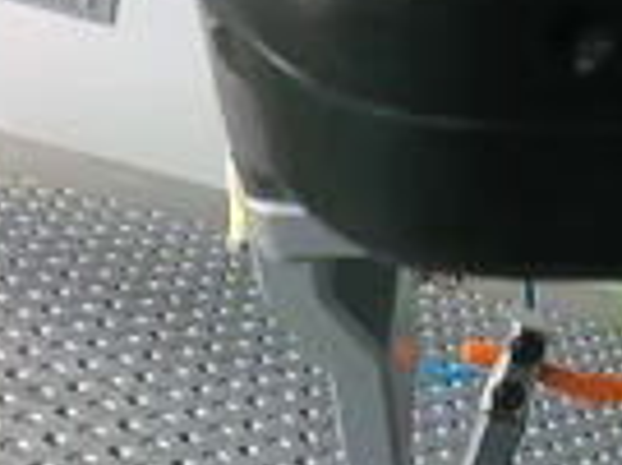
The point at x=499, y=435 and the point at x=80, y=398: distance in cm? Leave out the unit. 33.5
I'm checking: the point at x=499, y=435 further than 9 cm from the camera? yes
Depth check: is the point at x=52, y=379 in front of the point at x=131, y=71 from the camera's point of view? yes
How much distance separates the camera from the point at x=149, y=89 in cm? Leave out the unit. 89.7
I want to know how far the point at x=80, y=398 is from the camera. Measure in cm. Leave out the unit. 49.7
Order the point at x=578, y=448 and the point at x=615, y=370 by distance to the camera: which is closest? point at x=578, y=448
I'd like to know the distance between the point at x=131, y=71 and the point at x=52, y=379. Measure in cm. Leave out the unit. 41.6
